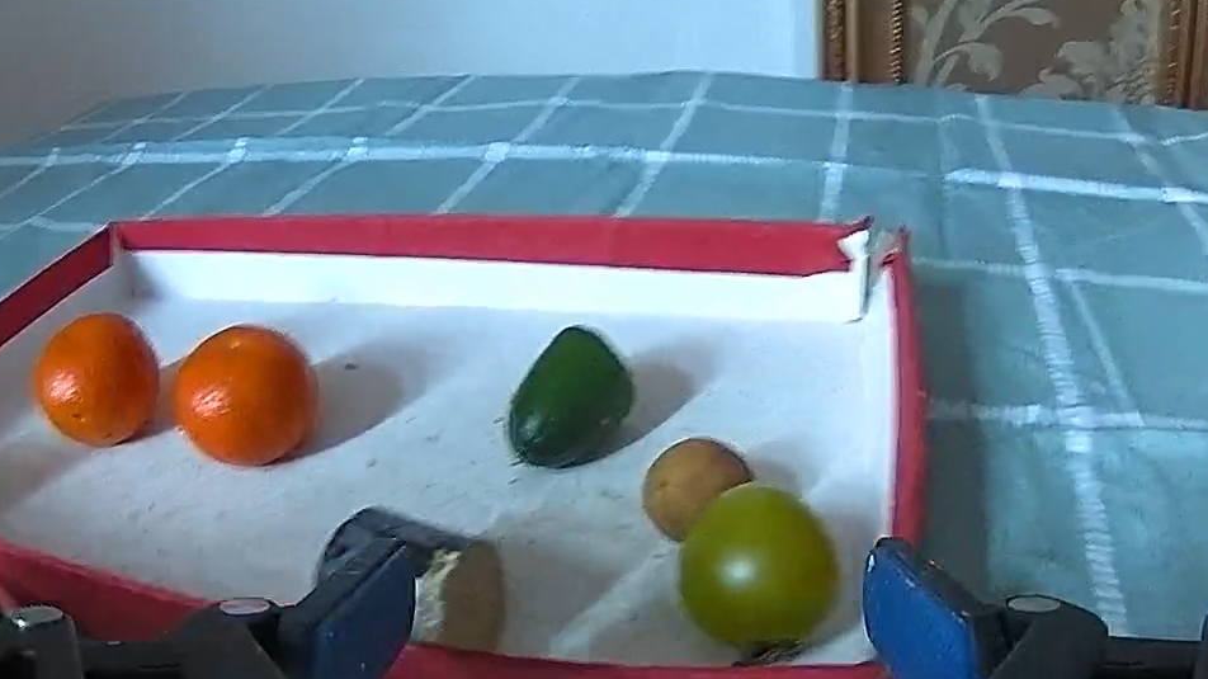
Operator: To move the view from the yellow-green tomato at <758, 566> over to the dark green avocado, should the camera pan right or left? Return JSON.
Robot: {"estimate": "left"}
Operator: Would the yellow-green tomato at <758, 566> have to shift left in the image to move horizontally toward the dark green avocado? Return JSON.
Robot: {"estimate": "yes"}
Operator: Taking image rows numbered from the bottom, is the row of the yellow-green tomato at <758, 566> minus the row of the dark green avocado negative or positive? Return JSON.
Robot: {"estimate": "negative"}
